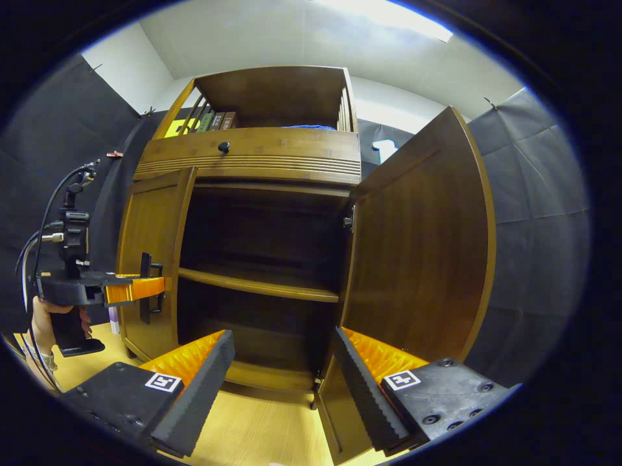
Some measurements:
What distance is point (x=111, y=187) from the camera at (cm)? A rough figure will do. 68
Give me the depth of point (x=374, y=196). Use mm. 280
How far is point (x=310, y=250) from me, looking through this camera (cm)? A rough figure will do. 75
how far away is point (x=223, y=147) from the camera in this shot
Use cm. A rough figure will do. 38
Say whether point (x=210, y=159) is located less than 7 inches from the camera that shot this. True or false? false
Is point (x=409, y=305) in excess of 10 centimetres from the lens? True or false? true
